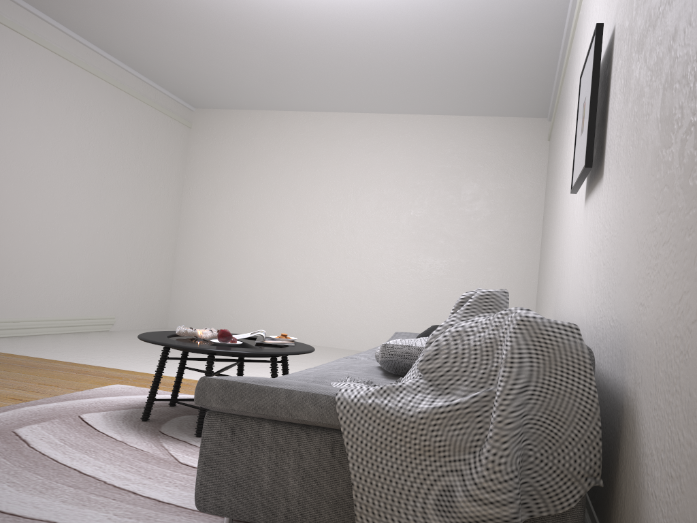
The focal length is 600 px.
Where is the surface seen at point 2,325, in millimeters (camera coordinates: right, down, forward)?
(-3566, 613, 5809)

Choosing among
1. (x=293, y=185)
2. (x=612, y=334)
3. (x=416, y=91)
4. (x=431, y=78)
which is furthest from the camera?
(x=293, y=185)

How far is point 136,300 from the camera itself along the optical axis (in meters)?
7.91

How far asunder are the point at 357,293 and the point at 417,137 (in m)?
2.22

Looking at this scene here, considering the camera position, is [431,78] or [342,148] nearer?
[431,78]

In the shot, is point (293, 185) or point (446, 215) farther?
point (293, 185)

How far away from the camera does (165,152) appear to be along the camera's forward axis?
827 centimetres

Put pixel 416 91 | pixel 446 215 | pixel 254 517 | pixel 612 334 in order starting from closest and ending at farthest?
1. pixel 254 517
2. pixel 612 334
3. pixel 416 91
4. pixel 446 215

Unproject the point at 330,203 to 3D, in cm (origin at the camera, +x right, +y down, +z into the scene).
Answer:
(-58, -81, 826)

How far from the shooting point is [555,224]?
16.3ft

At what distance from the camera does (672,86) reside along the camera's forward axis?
4.32 feet

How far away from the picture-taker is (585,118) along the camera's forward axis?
253 cm

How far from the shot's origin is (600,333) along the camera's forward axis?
2034mm

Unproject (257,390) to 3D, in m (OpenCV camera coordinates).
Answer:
(-0.32, 0.36, 1.68)

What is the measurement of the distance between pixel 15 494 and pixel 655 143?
7.18 feet

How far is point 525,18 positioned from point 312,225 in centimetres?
415

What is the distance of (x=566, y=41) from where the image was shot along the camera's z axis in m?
5.36

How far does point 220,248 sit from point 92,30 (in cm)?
328

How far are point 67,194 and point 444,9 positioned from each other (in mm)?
4401

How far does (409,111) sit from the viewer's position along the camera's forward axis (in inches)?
314

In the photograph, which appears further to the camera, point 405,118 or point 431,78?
point 405,118

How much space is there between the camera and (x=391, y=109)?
7.96m

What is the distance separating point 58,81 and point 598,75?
584 cm
